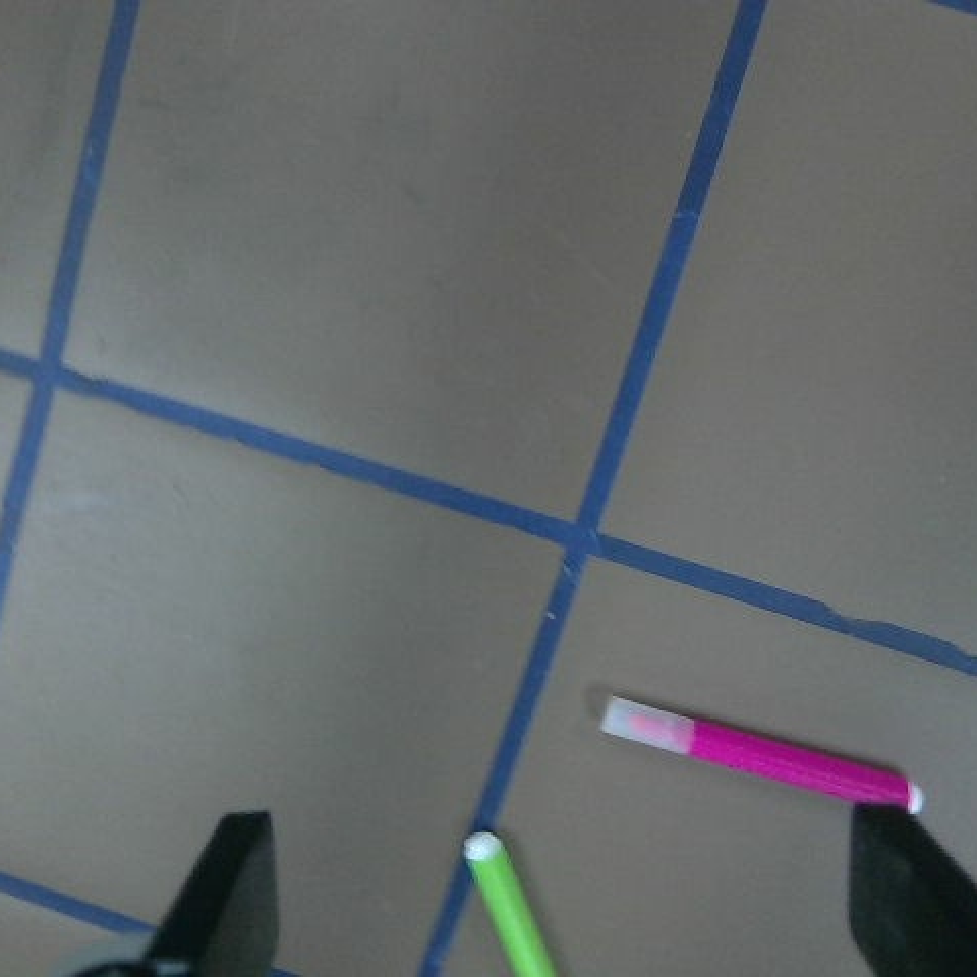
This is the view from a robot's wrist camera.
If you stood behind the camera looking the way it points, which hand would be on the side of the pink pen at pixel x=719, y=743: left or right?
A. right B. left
A
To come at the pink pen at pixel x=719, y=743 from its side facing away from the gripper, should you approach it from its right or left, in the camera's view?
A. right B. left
A
